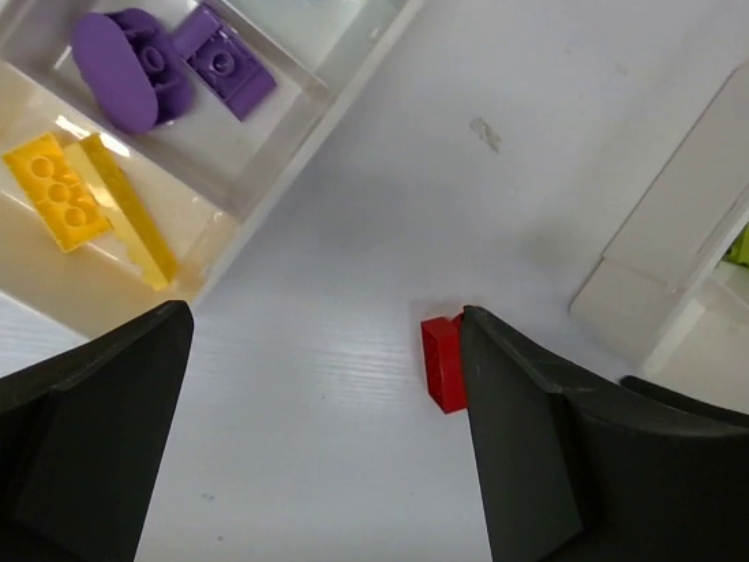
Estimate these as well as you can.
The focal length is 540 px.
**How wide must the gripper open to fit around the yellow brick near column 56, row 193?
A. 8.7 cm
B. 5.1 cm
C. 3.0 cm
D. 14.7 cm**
C

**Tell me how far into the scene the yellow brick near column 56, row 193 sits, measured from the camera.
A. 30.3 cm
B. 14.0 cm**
A

